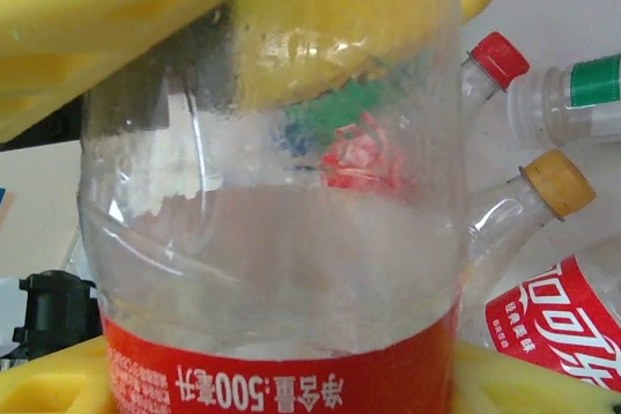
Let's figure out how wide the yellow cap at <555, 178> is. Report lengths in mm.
19 millimetres
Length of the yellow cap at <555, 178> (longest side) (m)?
0.029 metres
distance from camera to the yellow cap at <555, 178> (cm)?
20.4 centimetres
